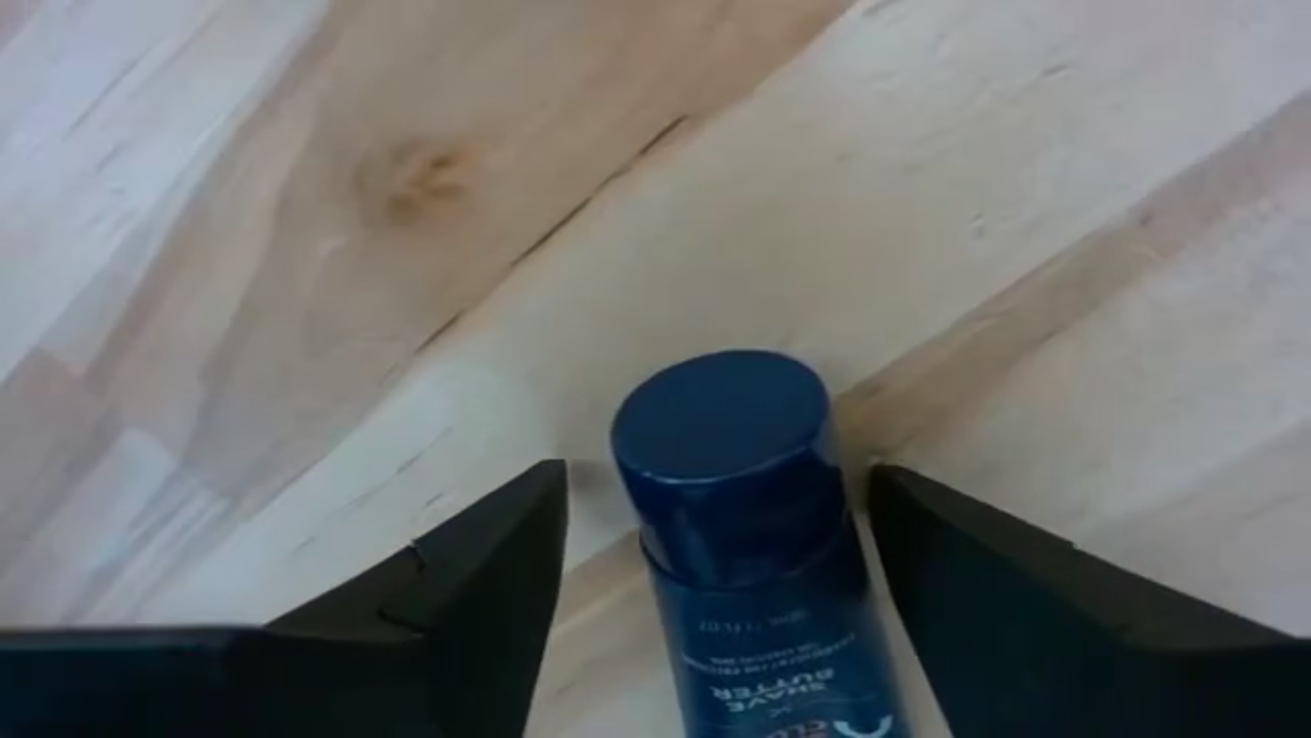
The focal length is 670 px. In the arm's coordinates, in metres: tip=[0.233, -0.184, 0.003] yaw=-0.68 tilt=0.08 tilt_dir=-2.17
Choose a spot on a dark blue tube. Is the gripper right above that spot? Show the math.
Dark blue tube: at (748, 554)
Going straight down, the gripper lands at: (722, 491)
Error right in the image ≈ 0.002 m
Error up in the image ≈ 0.005 m (measured in the arm's xy plane; from this camera angle, the point appears below the landing spot)
Image right, in the arm's axes = (cos(yaw), sin(yaw)) = (cos(-0.68), sin(-0.68)) = (0.778, -0.629)
Image up, in the arm's axes = (-sin(yaw), cos(yaw)) = (0.629, 0.778)
Move = error right * image right + error up * image up = 0.002 * (0.778, -0.629) + 0.005 * (0.629, 0.778) = (0.005, 0.003) m
New position = tip + move = (0.233, -0.184) + (0.005, 0.003) = (0.238, -0.181) m
Distance to move = sqrt(0.005^2 + 0.003^2) = 0.006 m
Lined up (within 0.02 m)? 0.006 < 0.02, so yes
